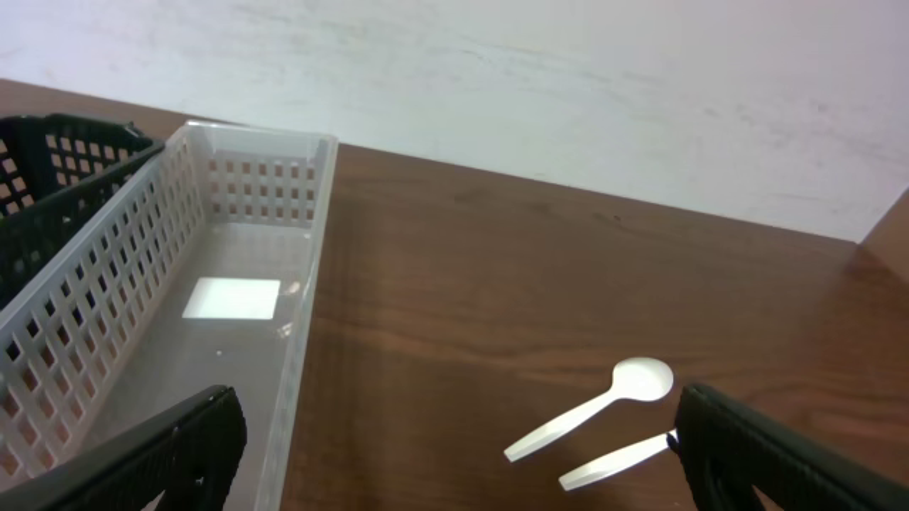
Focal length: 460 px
**Question:** In a y-up frame laid over the photo, is the y component of the offset vector from the white spoon near (642, 375) toward the pale utensil near (622, 459) positive or negative?
(1) positive
(2) negative
**Answer:** 2

**Question:** Suppose the image is rotated 180 degrees. Which of the white spoon near (642, 375) or the pale utensil near (622, 459) would end up nearer the top edge?
(1) the white spoon
(2) the pale utensil
**Answer:** 2

